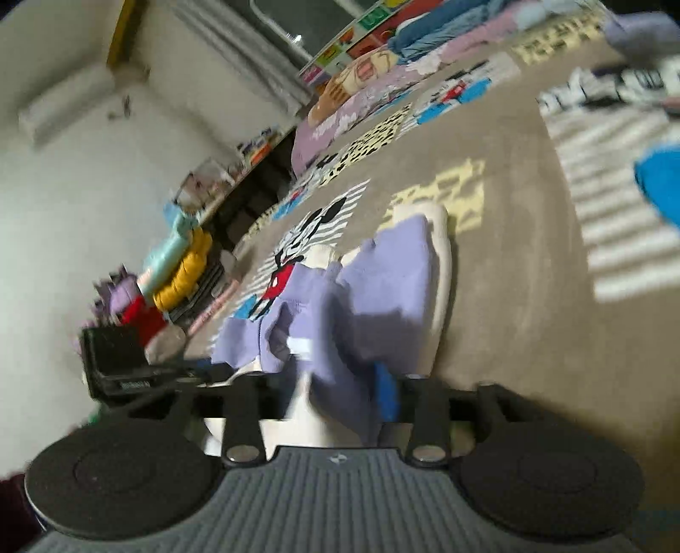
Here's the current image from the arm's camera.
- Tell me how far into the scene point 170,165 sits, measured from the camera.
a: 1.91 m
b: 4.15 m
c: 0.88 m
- a
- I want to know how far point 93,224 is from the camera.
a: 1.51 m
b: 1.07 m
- a
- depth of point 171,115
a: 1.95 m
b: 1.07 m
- a
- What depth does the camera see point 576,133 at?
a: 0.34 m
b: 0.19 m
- b
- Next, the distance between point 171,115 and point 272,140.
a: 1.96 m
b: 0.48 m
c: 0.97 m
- c
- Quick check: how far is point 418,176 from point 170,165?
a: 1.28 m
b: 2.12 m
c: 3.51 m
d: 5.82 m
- b
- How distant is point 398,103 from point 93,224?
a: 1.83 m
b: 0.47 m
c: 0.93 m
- a
